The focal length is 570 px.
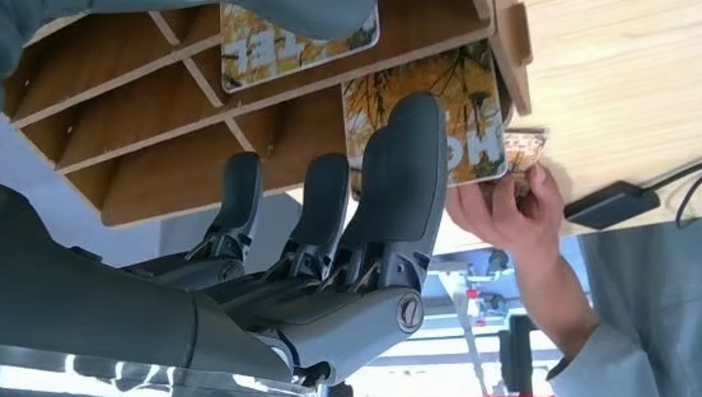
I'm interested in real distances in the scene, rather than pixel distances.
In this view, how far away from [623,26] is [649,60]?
4.1 centimetres

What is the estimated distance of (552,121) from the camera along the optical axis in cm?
41.7

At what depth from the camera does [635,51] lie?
0.340m

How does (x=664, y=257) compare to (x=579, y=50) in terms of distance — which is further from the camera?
(x=664, y=257)

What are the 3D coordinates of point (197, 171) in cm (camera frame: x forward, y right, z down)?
(23.6, -6.3, -1.1)

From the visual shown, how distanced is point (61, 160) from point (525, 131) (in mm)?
318

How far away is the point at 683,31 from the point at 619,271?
51.2 centimetres

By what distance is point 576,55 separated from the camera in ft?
1.144

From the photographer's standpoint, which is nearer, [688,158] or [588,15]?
[588,15]

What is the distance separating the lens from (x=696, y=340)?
2.215 ft

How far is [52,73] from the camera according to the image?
225 mm

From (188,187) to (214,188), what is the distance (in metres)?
0.014

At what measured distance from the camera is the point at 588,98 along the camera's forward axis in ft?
1.274

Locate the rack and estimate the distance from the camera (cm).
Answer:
[146, 117], 22.2 cm

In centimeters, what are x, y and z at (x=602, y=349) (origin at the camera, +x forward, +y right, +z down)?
(64.9, 28.9, 17.3)

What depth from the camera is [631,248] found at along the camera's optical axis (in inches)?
30.11

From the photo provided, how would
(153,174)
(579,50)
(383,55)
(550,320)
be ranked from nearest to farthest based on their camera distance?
(383,55) → (153,174) → (579,50) → (550,320)

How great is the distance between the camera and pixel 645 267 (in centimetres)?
74.1
